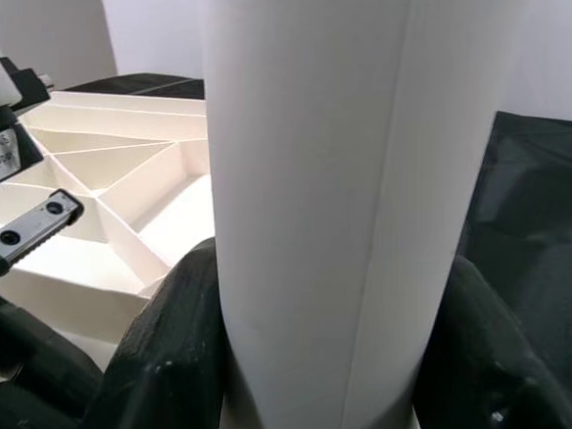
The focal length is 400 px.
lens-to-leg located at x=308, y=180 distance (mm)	52
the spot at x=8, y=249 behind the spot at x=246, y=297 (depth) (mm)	58
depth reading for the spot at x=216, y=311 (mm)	62
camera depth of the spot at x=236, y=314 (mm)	60
